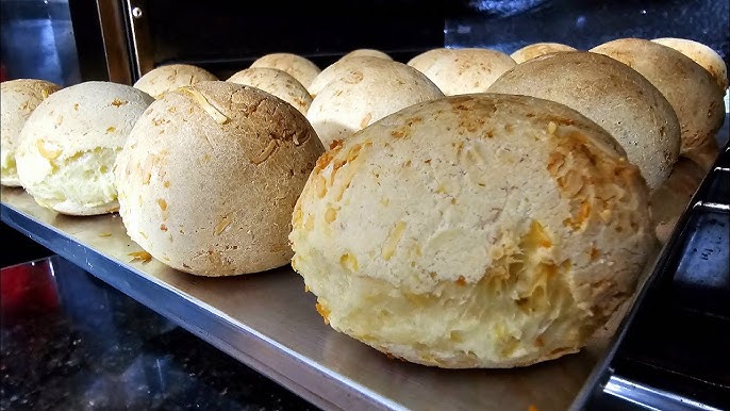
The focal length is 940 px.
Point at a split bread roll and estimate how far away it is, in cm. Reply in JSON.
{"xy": [471, 231], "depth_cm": 18.0}
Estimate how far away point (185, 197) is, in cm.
23.4
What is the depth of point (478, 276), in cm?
18.1
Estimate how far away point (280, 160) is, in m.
0.244
